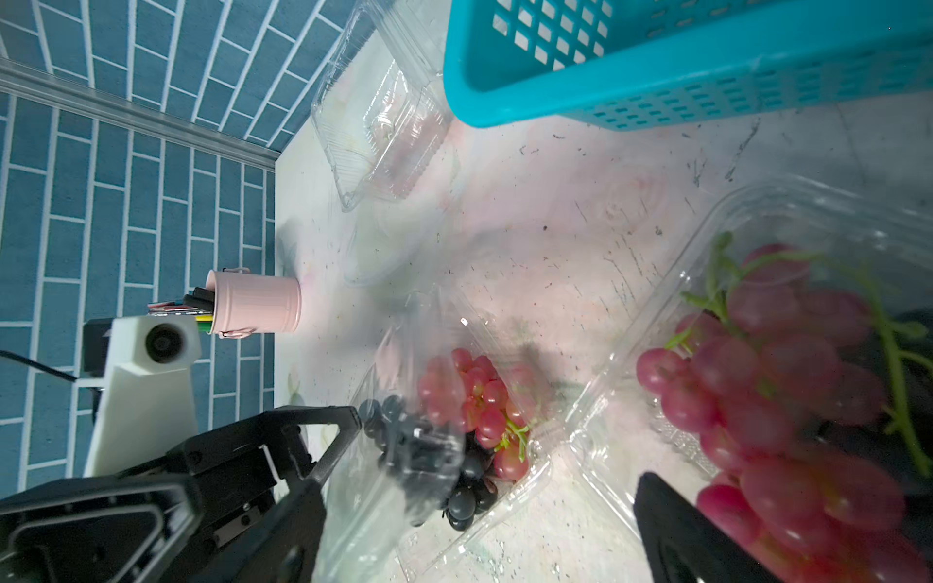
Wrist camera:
**How far ahead, along the approach direction, is the red-grape container at (769, 367) from the gripper fingers?**
Approximately 24 millimetres

**Determine how far the end effector tips are from the teal basket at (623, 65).**
Approximately 128 millimetres

**Please give the horizontal and the vertical move that line up the jaws with the red-grape container at (769, 367).**
96 millimetres right and 23 millimetres up

